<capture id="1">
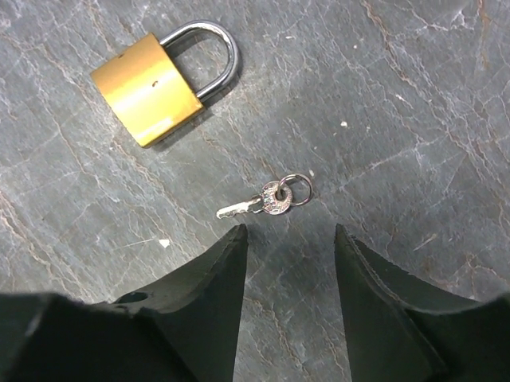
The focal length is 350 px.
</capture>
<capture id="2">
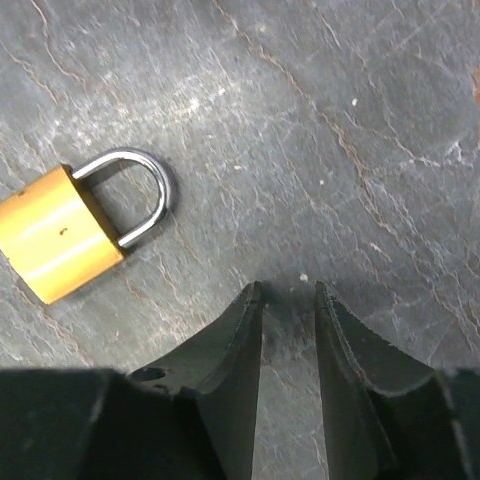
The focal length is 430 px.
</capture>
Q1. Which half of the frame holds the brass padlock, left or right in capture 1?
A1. left

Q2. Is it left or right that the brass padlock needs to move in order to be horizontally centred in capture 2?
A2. right

